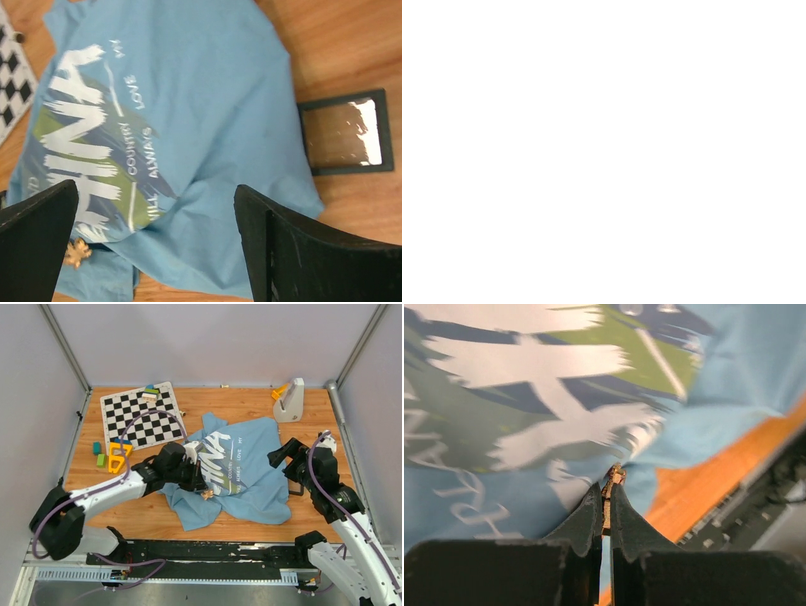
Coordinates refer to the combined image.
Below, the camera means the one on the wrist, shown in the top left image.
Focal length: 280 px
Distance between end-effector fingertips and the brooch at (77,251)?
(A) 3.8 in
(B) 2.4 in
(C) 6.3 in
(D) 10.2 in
D
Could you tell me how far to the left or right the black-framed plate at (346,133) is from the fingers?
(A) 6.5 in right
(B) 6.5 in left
A
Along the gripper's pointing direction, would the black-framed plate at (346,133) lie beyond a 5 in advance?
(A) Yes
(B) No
B
